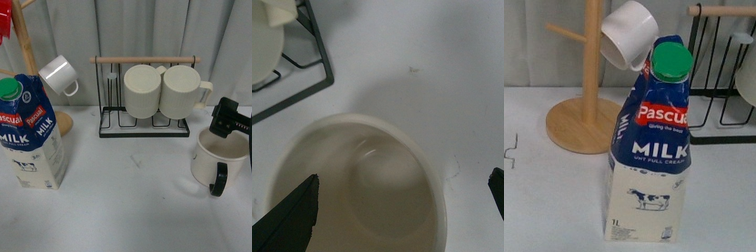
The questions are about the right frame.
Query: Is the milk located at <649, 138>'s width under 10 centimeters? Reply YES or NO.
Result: YES
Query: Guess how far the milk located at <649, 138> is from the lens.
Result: The depth is 0.292 meters.
